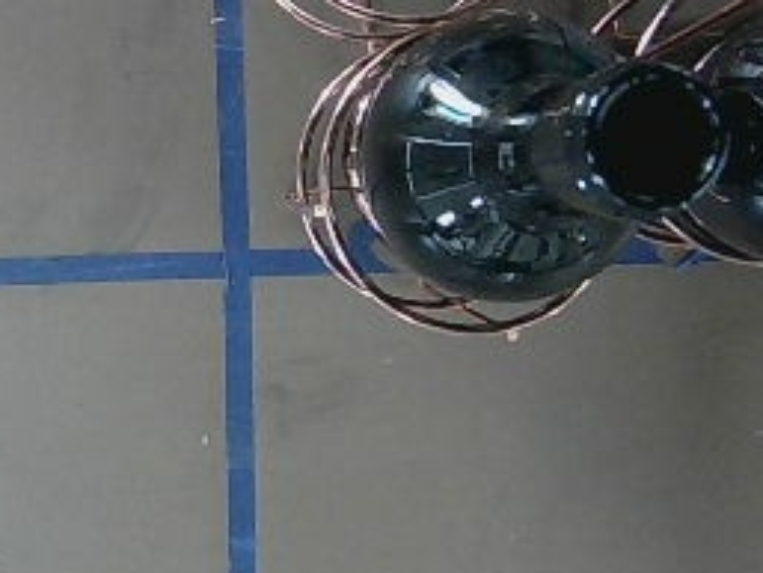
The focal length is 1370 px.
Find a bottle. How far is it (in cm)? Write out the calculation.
Pixel: (476, 218)
Edges: (479, 299), (583, 34)
Size in pixels = √((583 - 479)² + (299 - 34)²) = 285 px
Physical size ≈ 6.8 cm
Distance = focal length · physical size / size in pixels = 1370 · 6.8 / 285 = 32.7 cm
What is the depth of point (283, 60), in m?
0.485
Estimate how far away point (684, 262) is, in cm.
49.9
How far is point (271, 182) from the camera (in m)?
0.490
